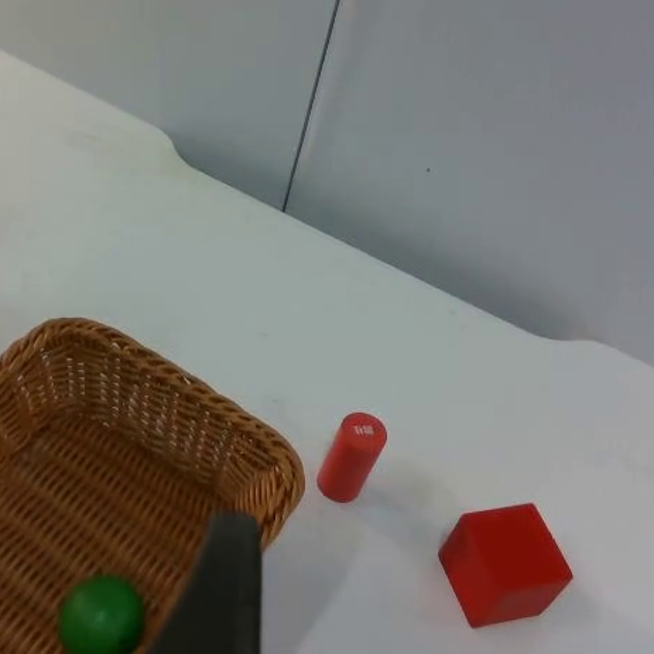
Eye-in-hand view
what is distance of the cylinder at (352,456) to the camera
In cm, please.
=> around 53.0 cm
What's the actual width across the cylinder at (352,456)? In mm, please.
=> around 28 mm
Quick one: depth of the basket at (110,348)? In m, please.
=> around 0.540 m
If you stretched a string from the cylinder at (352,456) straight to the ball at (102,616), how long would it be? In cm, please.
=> around 18.4 cm
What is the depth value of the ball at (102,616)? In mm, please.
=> around 434 mm
